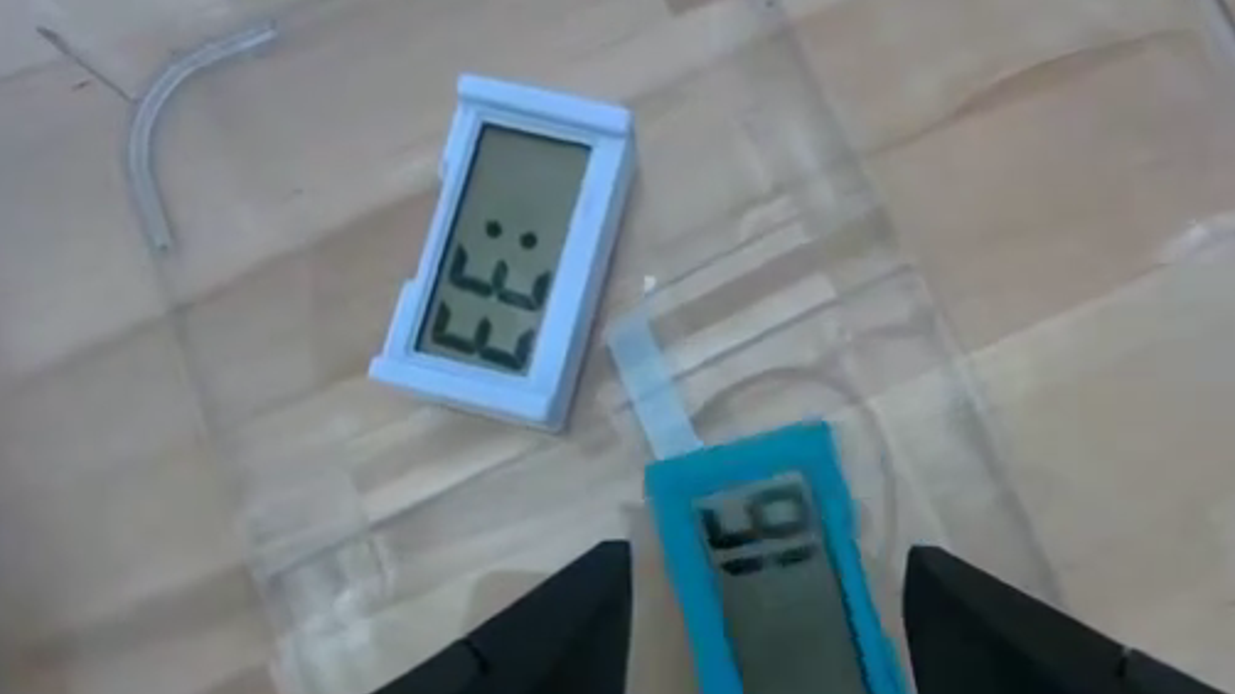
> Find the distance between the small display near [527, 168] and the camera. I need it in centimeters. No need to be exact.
15 centimeters
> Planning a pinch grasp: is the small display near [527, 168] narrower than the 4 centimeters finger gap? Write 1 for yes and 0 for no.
1
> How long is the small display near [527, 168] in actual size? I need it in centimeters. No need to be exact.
5 centimeters
